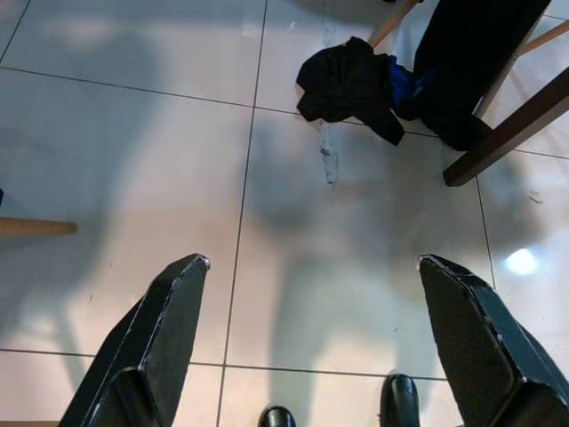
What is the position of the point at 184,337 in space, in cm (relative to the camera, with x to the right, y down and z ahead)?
(-2.6, 3.1, 9.0)

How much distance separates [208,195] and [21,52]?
0.573m

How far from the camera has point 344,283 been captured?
2.596ft

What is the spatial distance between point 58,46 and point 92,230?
0.483m

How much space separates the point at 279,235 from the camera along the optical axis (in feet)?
2.658

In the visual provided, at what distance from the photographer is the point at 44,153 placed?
0.821 metres

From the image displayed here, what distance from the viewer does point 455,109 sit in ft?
2.864

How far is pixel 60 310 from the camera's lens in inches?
26.48

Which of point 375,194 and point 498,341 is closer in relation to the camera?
point 498,341

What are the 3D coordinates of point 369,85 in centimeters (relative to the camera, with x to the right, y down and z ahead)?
(21.1, -32.4, 94.0)

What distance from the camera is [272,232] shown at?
80.9cm

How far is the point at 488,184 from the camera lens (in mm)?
944

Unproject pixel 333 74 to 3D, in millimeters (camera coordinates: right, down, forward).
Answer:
(120, -356, 946)

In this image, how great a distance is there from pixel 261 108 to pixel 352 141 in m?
0.242

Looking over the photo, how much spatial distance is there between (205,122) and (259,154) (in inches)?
5.93

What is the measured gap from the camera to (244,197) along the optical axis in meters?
0.827

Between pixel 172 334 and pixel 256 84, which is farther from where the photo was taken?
pixel 256 84

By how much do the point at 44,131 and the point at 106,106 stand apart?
0.480 ft

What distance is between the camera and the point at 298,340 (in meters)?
0.720

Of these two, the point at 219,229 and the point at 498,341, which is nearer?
the point at 498,341

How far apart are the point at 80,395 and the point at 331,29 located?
1147mm
